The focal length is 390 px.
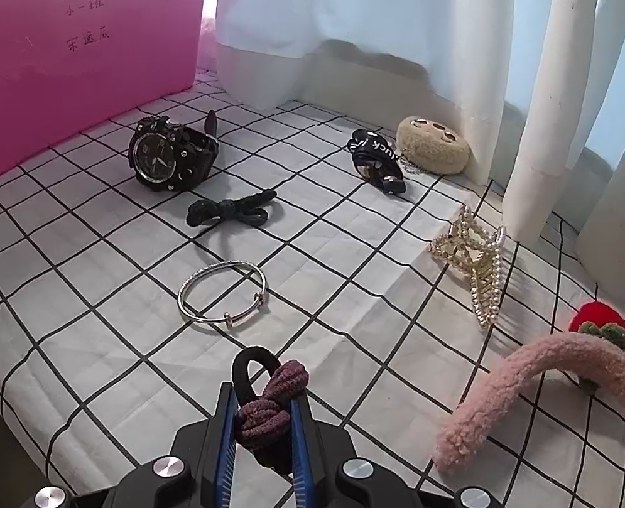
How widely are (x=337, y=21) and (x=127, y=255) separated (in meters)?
0.36

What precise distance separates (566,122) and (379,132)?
0.725 feet

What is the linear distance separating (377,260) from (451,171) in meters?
0.16

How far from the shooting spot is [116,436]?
0.14 m

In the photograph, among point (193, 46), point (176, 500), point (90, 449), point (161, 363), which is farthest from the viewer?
point (193, 46)

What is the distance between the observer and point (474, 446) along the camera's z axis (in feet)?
0.48

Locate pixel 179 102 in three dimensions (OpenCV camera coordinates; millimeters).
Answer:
(-148, -180, 404)

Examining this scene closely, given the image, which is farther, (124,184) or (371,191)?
(371,191)

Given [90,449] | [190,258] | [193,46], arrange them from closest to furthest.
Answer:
1. [90,449]
2. [190,258]
3. [193,46]

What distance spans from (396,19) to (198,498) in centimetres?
44.6

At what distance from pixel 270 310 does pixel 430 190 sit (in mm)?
203

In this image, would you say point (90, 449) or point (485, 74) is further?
point (485, 74)

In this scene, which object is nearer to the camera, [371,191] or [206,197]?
[206,197]

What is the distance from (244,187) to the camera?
0.947ft

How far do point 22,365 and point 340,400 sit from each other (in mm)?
163

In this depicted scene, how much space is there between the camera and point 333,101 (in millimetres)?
446

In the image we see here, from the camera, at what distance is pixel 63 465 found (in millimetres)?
125

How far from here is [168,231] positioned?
0.24 metres

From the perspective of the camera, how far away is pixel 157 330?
0.18 m

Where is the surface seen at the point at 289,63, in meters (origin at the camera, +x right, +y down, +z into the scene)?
(-0.019, -0.213, 0.394)

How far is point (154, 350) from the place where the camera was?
173 millimetres

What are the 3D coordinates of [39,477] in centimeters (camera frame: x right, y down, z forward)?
(-64.7, 52.8, 63.5)

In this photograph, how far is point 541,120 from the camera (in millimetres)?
251
